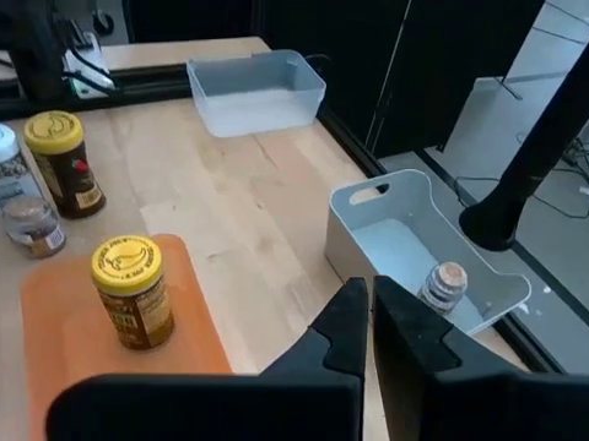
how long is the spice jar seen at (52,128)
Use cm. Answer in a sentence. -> The length of the spice jar seen at (52,128) is about 11.4 centimeters.
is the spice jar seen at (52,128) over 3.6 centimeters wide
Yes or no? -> yes
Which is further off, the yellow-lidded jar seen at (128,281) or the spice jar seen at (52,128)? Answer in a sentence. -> Of the yellow-lidded jar seen at (128,281) and the spice jar seen at (52,128), the camera is farther from the spice jar.
